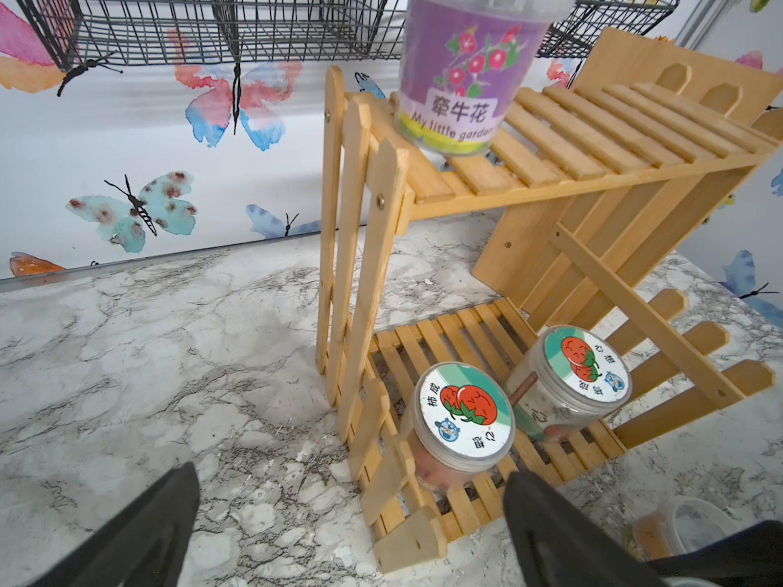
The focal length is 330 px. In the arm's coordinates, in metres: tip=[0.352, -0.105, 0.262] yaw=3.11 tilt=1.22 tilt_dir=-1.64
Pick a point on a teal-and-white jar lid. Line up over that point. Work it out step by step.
Teal-and-white jar lid: pixel (464, 422)
Where the gripper would land: (320, 577)
Error right in the image ≈ 0.105 m
Error up in the image ≈ 0.082 m
Image right, in the arm's axes = (cos(yaw), sin(yaw)) = (cos(3.11), sin(3.11)) = (-1.000, 0.032)
Image up, in the arm's axes = (-sin(yaw), cos(yaw)) = (-0.032, -1.000)
Move = error right × image right + error up × image up = 0.105 × (-1.000, 0.032) + 0.082 × (-0.032, -1.000) = (-0.108, -0.079) m
New position = tip + move = (0.352, -0.105) + (-0.108, -0.079) = (0.244, -0.184) m
Length of the move = √((-0.108)² + (-0.079)²) = 0.134 m
Lined up already (within 0.02 m)? 0.134 ≥ 0.02, so no
